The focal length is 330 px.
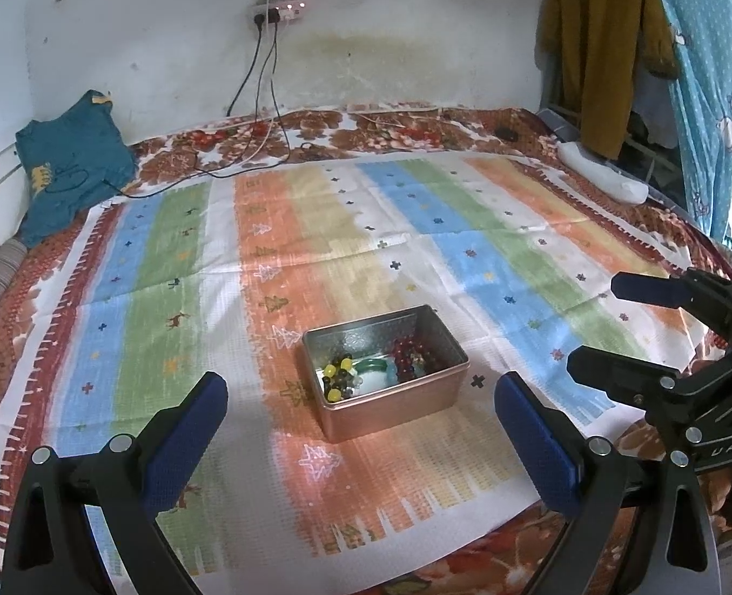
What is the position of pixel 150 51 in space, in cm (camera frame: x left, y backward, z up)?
(70.8, -68.5, 80.0)

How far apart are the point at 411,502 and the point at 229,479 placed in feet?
0.527

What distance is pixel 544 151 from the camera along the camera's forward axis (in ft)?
3.389

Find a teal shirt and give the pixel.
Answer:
[70,165]

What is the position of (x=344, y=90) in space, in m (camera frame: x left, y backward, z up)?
(0.073, -1.013, 0.732)

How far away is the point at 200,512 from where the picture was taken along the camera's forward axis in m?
0.217

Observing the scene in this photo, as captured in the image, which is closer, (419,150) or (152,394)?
(152,394)

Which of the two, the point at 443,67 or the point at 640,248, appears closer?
the point at 640,248

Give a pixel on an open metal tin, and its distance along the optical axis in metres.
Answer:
(386, 371), 0.361 metres

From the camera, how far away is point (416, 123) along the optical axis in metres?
1.030

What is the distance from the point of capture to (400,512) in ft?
0.772

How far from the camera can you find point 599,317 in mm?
434

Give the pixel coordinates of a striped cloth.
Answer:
(354, 229)

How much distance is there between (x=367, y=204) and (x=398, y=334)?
14.44 inches

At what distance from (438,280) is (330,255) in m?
0.172

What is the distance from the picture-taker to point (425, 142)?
3.213ft

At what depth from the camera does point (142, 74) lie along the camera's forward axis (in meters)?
0.730

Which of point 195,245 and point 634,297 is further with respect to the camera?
point 195,245

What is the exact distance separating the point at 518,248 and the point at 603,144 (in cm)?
78.4

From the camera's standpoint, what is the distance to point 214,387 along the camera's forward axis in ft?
0.331
